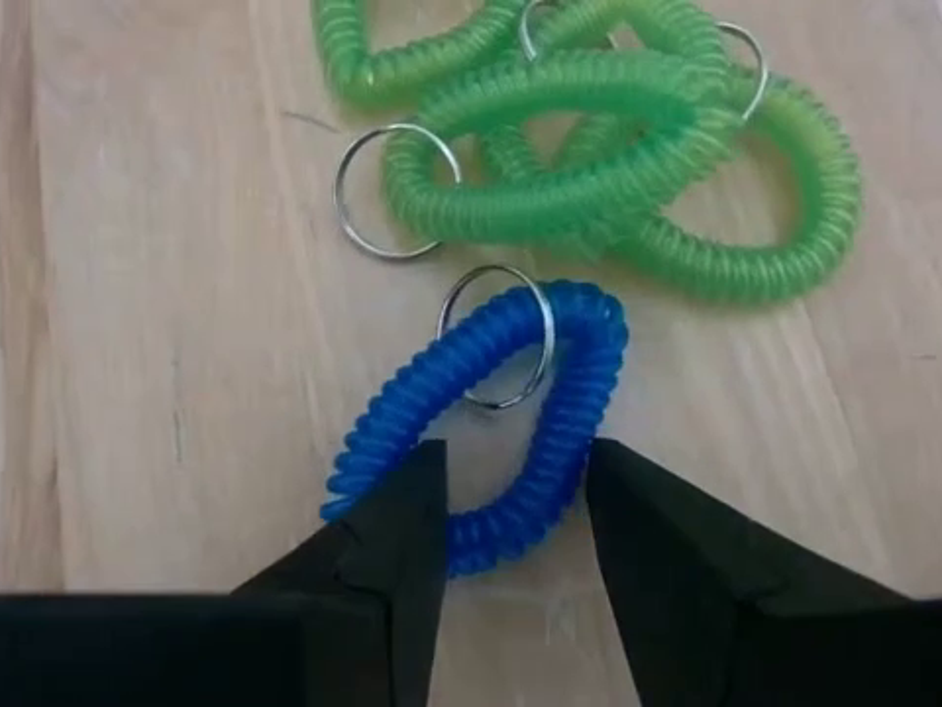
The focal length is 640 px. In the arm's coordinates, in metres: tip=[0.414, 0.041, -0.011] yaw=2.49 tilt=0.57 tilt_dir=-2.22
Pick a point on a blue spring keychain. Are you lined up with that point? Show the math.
Blue spring keychain: pixel (564, 313)
Spot straight below the gripper: (513, 464)
Offset right in the picture ≈ 0.007 m
Offset up in the picture ≈ 0.024 m
Picture right, in the arm's axes = (cos(yaw), sin(yaw)) = (cos(2.49), sin(2.49)) = (-0.795, 0.606)
Picture up, in the arm's axes = (-sin(yaw), cos(yaw)) = (-0.606, -0.795)
Move = offset right × picture right + offset up × picture up = 0.007 × (-0.795, 0.606) + 0.024 × (-0.606, -0.795) = (-0.020, -0.015) m
Target = tip + move = (0.414, 0.041) + (-0.020, -0.015) = (0.394, 0.026) m
Length of the move = √((-0.020)² + (-0.015)²) = 0.025 m
Lined up (within 0.02 m)? 0.025 ≥ 0.02, so no
